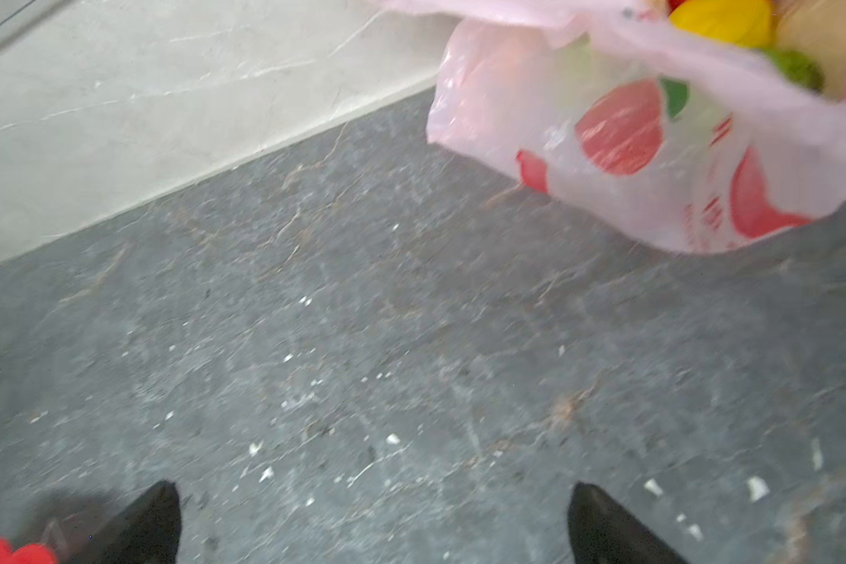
The gap from the gripper tips to the yellow ball @ (x=728, y=14) is around 35.7 cm.
Measured from the fingertips in the gripper frame, the plastic bag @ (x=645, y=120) lies 16.9 cm to the right, 5.5 cm up and 19.7 cm forward.
To be aimed dead at the speckled green ball @ (x=795, y=63), I should move in my camera view up.
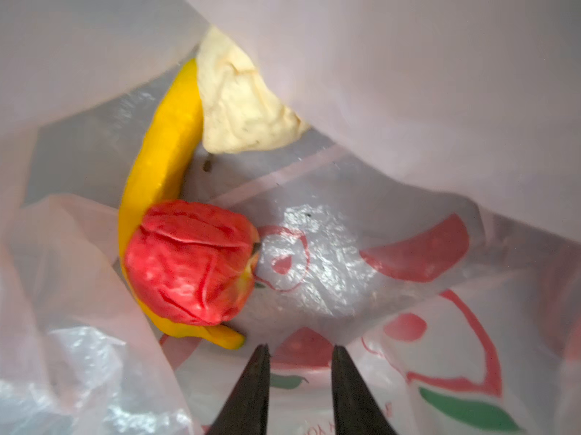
The gap from the gripper tips to the pale yellow lumpy fruit @ (x=249, y=121) is around 9.5 cm.
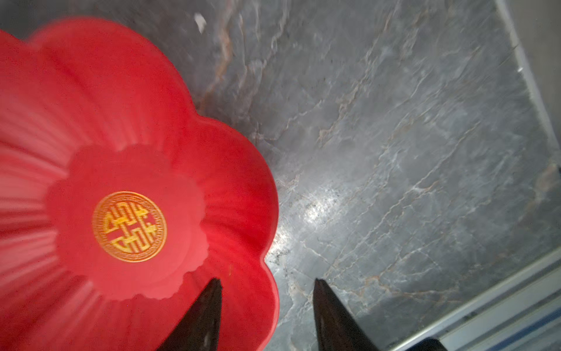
The gap from the gripper tips to the red dish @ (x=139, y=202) is around 12.9 cm.
